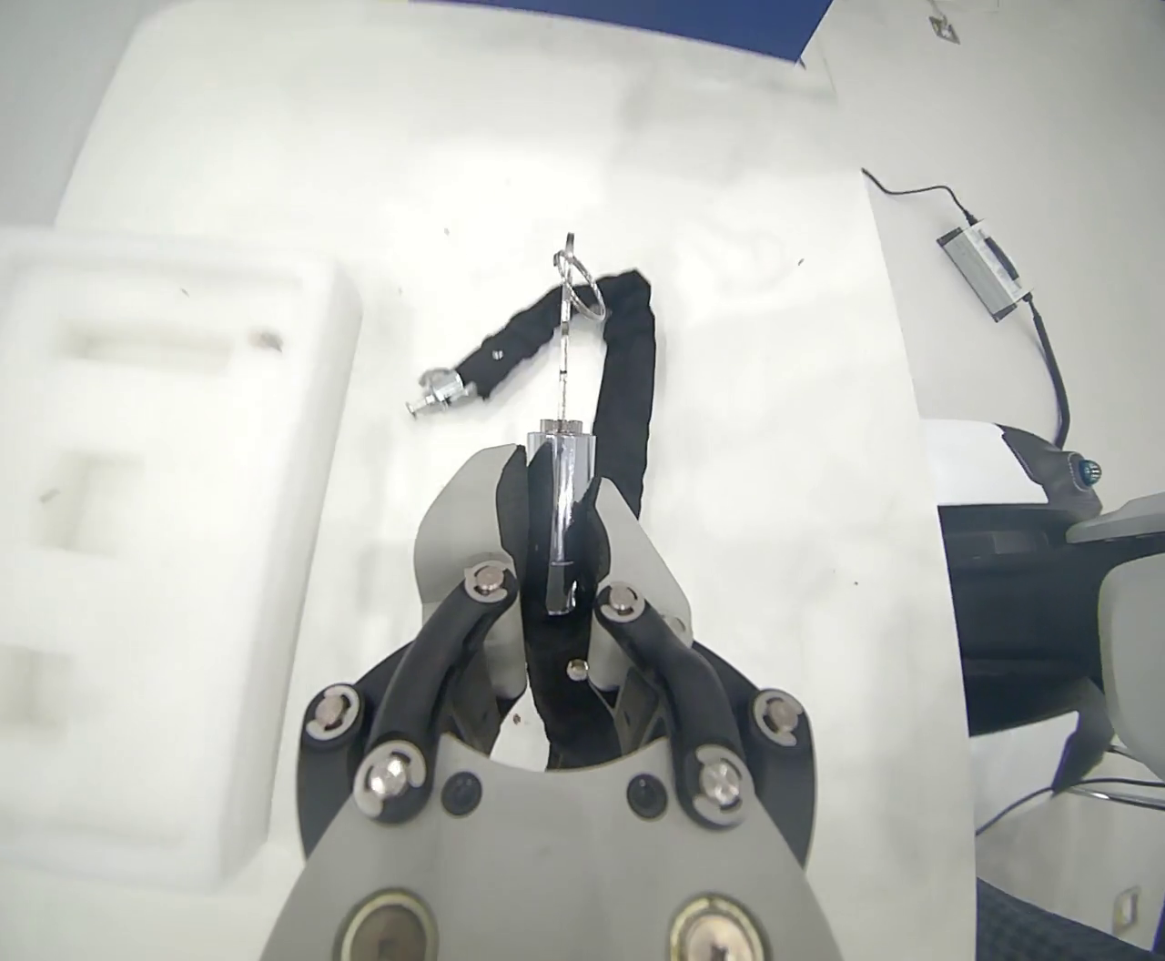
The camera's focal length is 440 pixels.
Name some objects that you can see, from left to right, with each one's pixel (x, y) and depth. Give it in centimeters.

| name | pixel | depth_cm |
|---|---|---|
| white foam block | [170, 410] | 20.7 |
| silver power adapter | [993, 278] | 112.8 |

